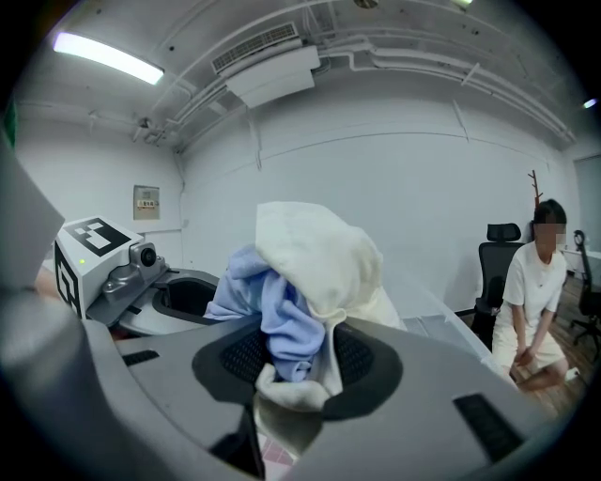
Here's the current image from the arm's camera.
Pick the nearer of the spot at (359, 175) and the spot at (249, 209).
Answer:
the spot at (359, 175)
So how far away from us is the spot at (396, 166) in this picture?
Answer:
1.15 m
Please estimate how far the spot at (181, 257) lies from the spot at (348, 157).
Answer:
2.99 m
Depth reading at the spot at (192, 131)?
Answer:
1.73 m
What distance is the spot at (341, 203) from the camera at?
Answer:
1.37 m
